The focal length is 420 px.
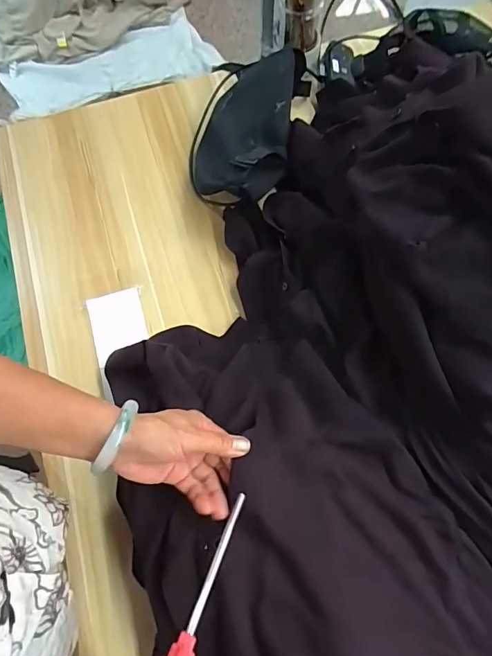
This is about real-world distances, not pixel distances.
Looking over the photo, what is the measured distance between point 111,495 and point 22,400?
0.777ft

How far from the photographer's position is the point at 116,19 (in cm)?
181.2

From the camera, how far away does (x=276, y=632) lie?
12.98 inches

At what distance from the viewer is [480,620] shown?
0.364 meters

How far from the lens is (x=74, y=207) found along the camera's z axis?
69.9cm

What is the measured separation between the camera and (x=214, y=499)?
1.275 feet

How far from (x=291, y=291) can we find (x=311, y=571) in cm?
31.1

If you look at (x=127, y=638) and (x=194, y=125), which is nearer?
(x=127, y=638)

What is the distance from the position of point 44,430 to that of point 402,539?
1.088 ft

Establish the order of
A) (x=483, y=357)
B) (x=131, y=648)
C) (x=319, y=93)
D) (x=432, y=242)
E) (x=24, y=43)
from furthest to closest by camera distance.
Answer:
(x=24, y=43), (x=319, y=93), (x=131, y=648), (x=432, y=242), (x=483, y=357)

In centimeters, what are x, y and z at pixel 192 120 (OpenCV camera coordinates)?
(-8.8, -34.3, 68.8)

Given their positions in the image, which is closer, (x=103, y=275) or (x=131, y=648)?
(x=131, y=648)

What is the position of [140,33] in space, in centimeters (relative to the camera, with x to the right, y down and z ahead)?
(-45.6, -126.6, 178.3)

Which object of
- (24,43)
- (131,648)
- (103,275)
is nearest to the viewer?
(131,648)

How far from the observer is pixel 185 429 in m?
0.366

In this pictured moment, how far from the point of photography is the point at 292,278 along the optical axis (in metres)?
0.538

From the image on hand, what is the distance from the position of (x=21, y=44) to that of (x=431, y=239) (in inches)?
78.66

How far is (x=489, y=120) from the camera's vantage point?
0.363m

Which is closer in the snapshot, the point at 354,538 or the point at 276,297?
the point at 354,538

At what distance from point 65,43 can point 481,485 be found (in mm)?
1980

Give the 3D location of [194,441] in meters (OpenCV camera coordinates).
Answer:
(-0.046, 0.101, 0.367)

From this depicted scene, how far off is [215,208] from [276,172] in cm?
11.0

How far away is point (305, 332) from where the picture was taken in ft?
1.680
